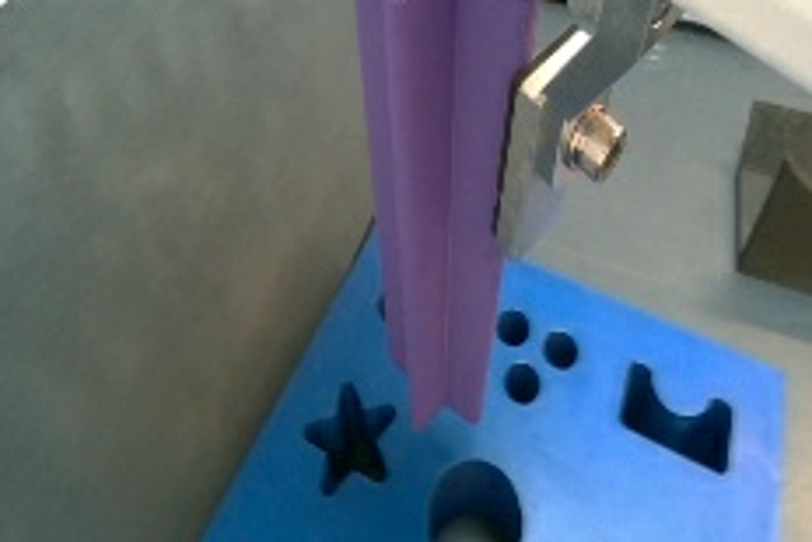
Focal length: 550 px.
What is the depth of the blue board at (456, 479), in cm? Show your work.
Physical span ≈ 24.9 cm
Endpoints: (239, 479), (778, 479)
Span in pixels = 778 − 239 = 539 px
Distance from the camera = focal length × physical span ÷ span in pixels = 550 × 24.9 ÷ 539 = 25.4 cm
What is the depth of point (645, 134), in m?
0.45
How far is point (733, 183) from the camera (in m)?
0.42
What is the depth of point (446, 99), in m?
0.14
